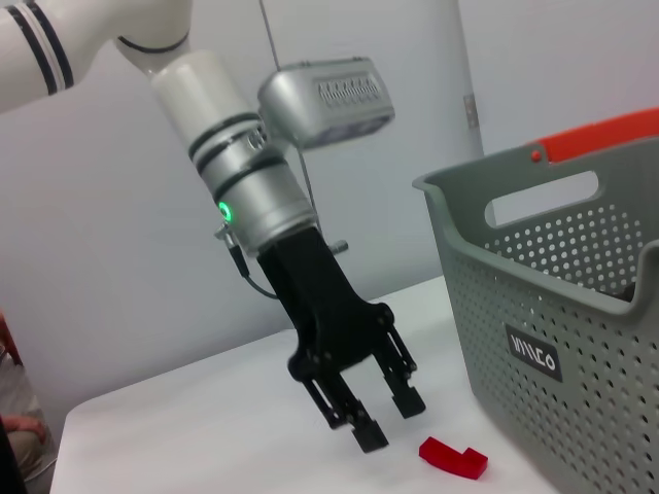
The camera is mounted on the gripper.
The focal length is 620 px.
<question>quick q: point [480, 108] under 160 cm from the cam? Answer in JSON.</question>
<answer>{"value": true}</answer>
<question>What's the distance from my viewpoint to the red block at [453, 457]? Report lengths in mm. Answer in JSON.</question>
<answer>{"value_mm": 471}</answer>
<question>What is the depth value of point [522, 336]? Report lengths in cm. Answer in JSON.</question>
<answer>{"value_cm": 39.0}</answer>
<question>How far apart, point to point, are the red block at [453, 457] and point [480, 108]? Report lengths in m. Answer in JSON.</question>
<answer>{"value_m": 0.524}</answer>
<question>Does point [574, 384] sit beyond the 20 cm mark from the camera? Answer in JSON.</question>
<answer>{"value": true}</answer>
